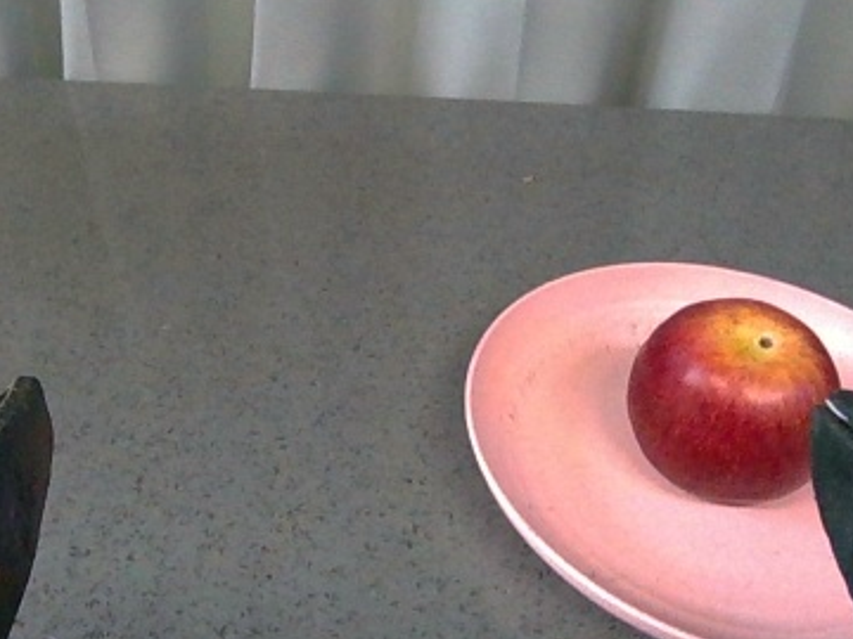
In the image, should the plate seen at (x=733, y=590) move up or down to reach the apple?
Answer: up
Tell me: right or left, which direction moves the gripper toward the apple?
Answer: right
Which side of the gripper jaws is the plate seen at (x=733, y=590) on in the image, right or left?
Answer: right
